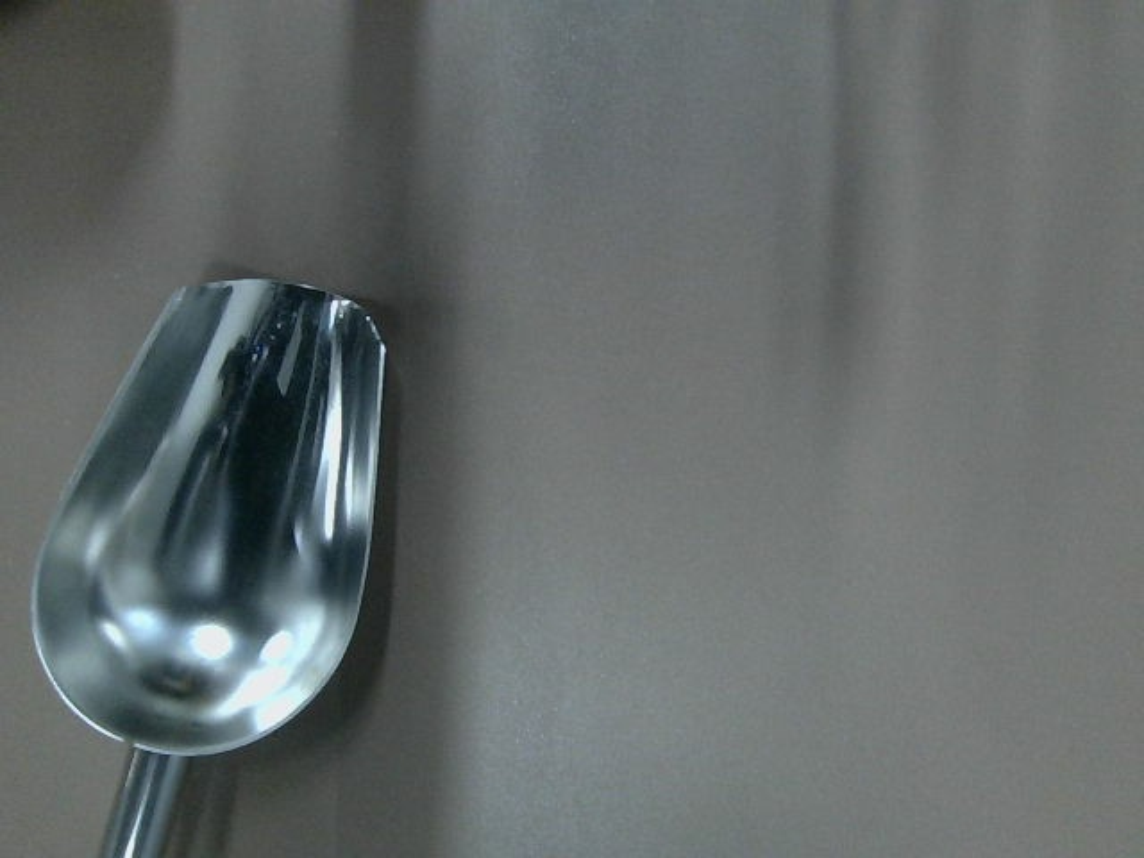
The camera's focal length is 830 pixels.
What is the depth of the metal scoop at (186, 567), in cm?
24.4
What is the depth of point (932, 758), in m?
0.288
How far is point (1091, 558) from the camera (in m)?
0.283
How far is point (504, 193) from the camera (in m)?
0.276
